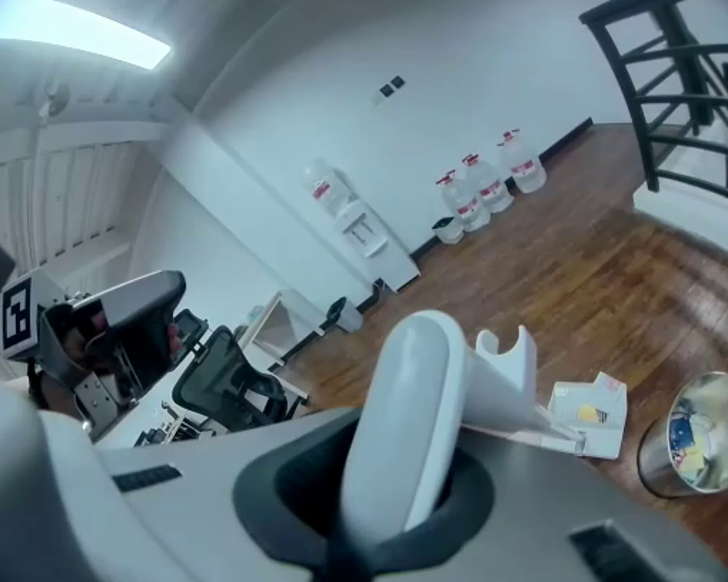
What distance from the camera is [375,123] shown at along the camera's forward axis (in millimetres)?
1551

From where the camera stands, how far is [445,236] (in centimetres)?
181.7

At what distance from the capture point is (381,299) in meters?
2.102

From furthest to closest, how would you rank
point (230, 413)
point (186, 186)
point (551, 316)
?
point (186, 186)
point (230, 413)
point (551, 316)

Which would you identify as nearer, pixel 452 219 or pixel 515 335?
pixel 515 335

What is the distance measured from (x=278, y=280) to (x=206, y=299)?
1068 mm

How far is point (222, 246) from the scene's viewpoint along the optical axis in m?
2.074

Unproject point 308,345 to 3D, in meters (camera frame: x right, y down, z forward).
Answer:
(-0.724, 0.701, 2.694)

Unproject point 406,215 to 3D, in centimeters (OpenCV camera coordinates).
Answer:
(39.3, -70.2, 191.5)

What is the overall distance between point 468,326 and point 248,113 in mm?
2403

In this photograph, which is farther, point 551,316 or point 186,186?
point 186,186

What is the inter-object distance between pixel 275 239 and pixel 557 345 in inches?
82.25

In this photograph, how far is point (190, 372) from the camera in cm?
85.7

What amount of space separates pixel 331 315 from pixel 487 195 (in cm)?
173.5

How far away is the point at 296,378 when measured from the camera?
7.434ft

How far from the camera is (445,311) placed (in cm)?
133.2

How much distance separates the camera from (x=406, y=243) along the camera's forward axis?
204.1 cm

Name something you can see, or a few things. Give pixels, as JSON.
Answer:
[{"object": "dustpan", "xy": [592, 416]}, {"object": "round silver trash can", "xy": [708, 433]}]
